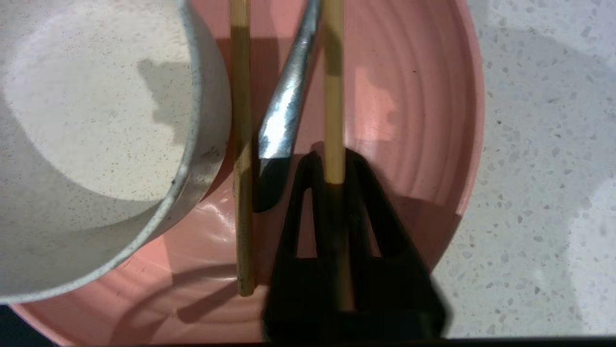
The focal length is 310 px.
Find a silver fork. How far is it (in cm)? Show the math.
Pixel: (284, 110)
Edges: (269, 102), (301, 109)
Span in the image = √((301 − 269)² + (109 − 102)²) = 33 px
Actual span ≈ 1.4 cm
Distance = focal length × actual span / span in the image = 310 × 1.4 / 33 = 13.2 cm
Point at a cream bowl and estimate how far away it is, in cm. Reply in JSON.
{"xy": [96, 121], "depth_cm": 13.9}
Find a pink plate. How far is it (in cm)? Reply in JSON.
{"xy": [423, 121], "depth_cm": 12.6}
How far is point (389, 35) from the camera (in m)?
0.13
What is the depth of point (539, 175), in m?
0.15
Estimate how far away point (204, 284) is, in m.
0.14
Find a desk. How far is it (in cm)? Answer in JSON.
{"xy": [539, 144], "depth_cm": 14.7}
